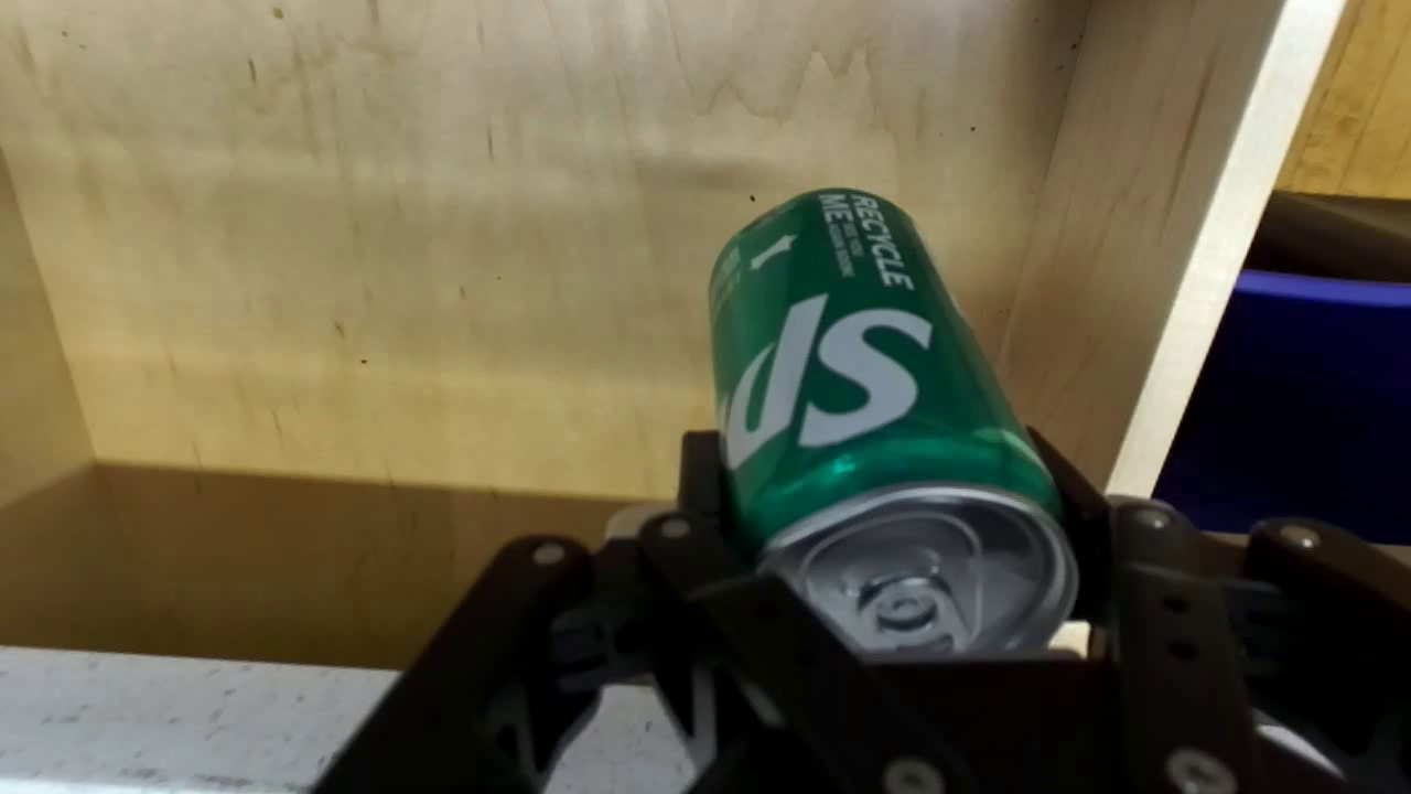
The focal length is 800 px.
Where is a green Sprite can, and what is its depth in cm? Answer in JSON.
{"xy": [894, 492], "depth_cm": 12.3}
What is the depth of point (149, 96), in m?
0.255
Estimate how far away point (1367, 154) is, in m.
0.944
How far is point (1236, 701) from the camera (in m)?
0.077
